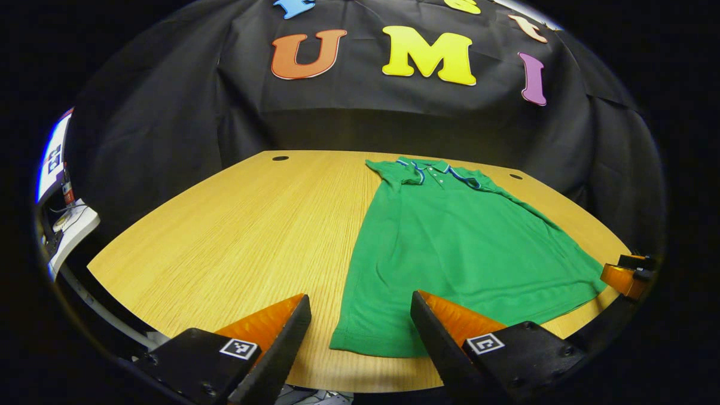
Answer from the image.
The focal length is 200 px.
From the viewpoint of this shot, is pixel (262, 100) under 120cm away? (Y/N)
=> Y
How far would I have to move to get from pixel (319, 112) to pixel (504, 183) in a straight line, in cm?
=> Close to 69.2cm.
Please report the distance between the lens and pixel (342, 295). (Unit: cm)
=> I'd estimate 15.8cm.
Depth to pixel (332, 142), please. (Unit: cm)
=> I'd estimate 70.2cm.
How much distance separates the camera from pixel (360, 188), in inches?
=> The camera is 15.1in from pixel (360, 188).
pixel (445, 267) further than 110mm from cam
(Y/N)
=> Y
